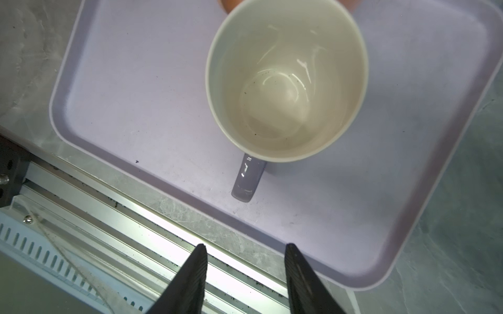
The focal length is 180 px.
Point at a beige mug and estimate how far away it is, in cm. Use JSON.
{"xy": [287, 66], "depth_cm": 16.6}
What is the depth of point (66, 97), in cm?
19.7
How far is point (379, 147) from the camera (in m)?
0.173
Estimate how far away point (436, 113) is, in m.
0.167
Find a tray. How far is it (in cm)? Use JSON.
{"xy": [341, 202], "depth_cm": 17.9}
